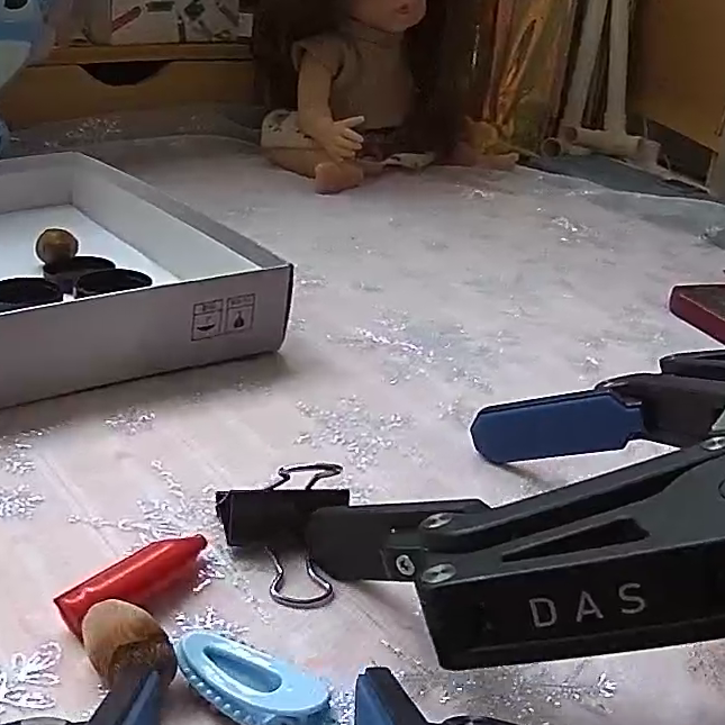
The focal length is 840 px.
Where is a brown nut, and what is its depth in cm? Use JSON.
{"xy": [124, 633], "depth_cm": 17.4}
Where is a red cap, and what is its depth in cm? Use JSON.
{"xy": [135, 571], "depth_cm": 19.6}
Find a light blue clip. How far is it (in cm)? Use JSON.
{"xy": [255, 683], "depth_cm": 17.3}
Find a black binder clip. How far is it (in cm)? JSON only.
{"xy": [278, 513], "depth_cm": 21.9}
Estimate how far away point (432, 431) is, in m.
0.290
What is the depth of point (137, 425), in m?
0.271
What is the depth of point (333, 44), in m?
0.567
